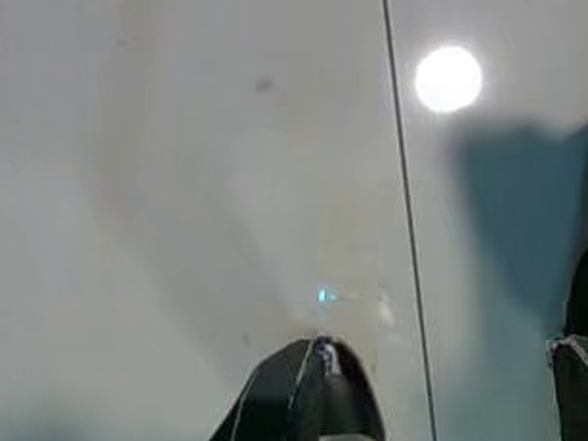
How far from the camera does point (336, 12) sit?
61.9 centimetres

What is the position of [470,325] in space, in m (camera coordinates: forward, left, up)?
(0.630, -0.148, -0.088)

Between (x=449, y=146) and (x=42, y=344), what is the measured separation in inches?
14.22

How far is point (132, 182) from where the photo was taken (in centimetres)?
61.0

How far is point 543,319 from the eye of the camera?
0.630 metres

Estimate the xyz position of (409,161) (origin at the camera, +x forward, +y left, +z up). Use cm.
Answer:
(61.5, -9.3, 4.8)

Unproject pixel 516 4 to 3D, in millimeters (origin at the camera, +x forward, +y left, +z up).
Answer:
(619, -182, 177)

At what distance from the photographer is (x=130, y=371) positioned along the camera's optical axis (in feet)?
2.062

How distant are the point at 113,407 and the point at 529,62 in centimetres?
44.0

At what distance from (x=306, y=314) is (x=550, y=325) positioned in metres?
0.209

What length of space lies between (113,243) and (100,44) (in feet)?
0.501

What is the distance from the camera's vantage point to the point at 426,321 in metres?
0.632

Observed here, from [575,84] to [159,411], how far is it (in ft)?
1.424

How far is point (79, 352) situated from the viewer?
2.050ft

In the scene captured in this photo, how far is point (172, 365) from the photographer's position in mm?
629

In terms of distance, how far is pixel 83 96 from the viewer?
0.613 meters

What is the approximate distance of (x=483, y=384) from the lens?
62.9 centimetres

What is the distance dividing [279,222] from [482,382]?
0.218 metres
